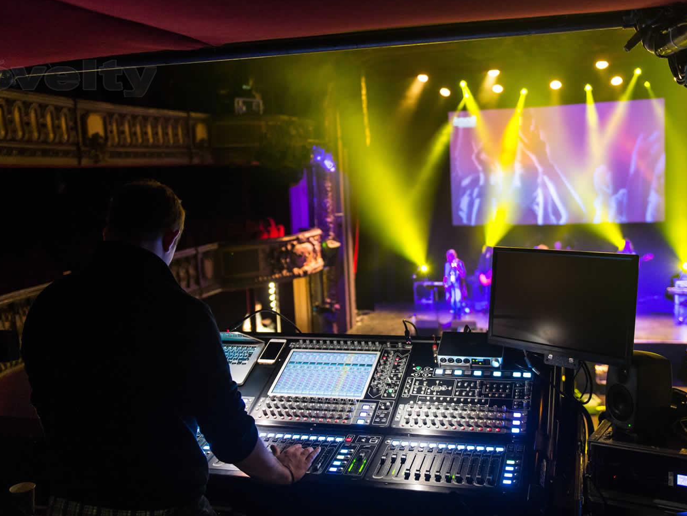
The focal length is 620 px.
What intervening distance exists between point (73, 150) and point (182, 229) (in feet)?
18.5

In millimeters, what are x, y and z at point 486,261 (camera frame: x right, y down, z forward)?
(2692, 71, 11577)

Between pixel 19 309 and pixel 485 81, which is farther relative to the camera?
pixel 485 81

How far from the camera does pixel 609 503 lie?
200 centimetres

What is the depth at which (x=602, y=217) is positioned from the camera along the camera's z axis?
11382 mm

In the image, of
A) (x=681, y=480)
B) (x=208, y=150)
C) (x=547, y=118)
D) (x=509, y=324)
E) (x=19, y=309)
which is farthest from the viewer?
(x=547, y=118)

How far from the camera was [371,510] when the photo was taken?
6.66 feet

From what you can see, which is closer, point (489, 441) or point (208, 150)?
point (489, 441)

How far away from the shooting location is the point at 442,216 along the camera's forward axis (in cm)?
1280

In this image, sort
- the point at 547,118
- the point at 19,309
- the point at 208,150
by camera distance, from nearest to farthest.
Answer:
the point at 19,309, the point at 208,150, the point at 547,118

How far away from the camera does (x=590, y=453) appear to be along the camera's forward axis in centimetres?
205

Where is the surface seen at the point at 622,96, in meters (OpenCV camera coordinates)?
(5.11, -2.96, 11.19)

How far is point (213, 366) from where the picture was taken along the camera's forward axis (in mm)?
1527

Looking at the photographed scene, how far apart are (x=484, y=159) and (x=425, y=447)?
10471mm

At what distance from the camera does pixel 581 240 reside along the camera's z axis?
38.3ft

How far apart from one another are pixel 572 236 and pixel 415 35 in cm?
1032

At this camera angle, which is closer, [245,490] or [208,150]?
[245,490]

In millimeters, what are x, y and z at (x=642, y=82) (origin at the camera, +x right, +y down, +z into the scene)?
(5413, -3165, 11037)

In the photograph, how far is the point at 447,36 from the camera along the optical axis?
7.14 ft

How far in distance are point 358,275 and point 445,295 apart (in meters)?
2.10

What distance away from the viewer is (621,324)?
1.99 metres

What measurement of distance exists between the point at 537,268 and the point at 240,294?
362 inches

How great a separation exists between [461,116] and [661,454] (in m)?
10.8
